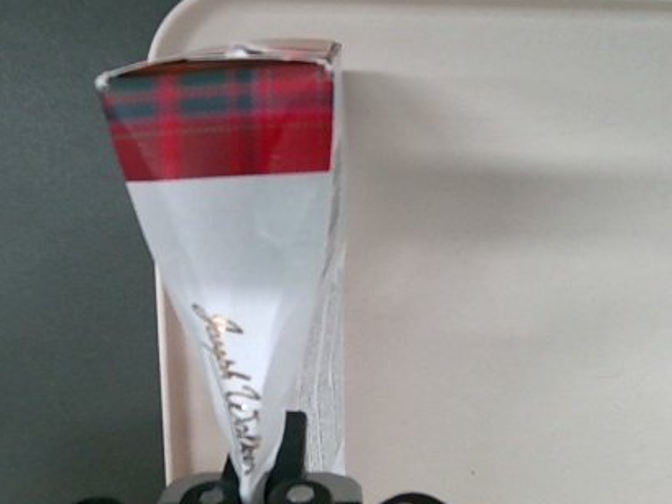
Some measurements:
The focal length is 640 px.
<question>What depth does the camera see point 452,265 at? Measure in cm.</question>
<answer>I'd estimate 26.9 cm.</answer>
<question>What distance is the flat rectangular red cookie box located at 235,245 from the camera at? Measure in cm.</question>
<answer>I'd say 12.5 cm.</answer>
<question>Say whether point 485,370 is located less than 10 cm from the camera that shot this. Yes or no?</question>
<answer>No.</answer>
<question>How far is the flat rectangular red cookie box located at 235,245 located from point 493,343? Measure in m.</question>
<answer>Roughly 0.181 m in a straight line.</answer>
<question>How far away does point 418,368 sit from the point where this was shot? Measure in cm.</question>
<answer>Roughly 27.7 cm.</answer>
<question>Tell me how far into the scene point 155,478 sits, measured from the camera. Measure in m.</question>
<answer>It's 0.275 m away.</answer>
